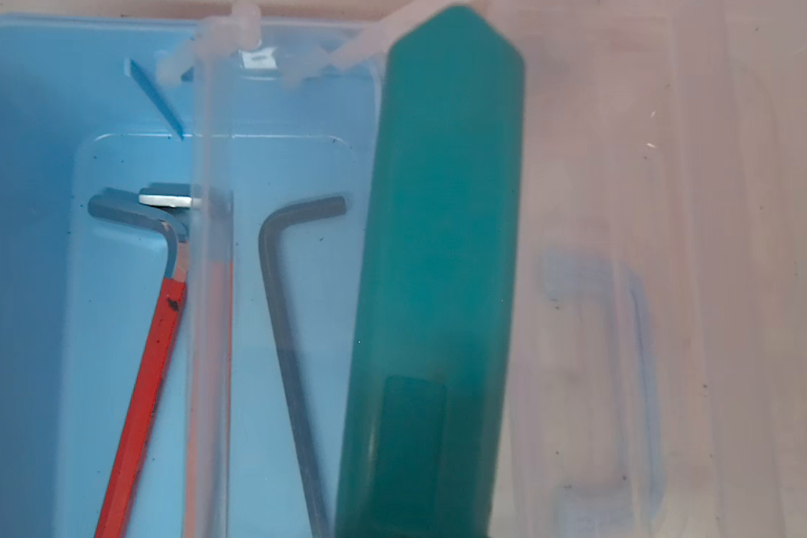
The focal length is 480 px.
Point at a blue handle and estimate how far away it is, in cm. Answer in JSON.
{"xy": [611, 390], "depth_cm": 24.5}
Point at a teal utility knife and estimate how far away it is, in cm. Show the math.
Pixel: (439, 279)
Edge pixels: (351, 364), (505, 375)
Size in pixels = √((505 - 351)² + (375 - 364)²) = 154 px
True size ≈ 2.7 cm
Distance from the camera = focal length · true size / size in pixels = 480 · 2.7 / 154 = 8.4 cm
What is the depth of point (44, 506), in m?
0.206
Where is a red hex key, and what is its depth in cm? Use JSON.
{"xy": [141, 404], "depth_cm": 21.7}
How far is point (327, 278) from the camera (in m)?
0.238
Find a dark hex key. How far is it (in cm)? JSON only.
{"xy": [284, 329], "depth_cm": 23.3}
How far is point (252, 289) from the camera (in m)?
0.234
